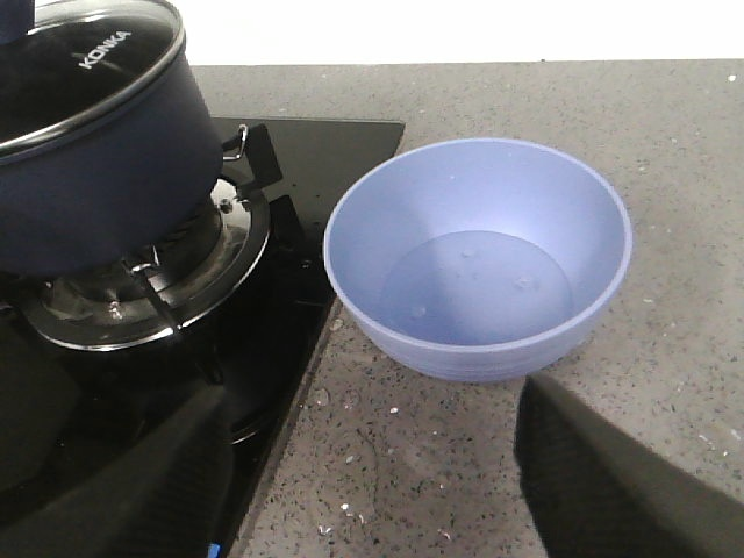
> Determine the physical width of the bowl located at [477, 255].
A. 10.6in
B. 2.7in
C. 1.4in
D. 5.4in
D
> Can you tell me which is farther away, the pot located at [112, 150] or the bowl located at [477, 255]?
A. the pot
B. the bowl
B
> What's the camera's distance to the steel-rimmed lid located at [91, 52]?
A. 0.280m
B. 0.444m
A
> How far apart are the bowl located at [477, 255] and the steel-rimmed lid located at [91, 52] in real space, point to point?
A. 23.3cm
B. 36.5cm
A
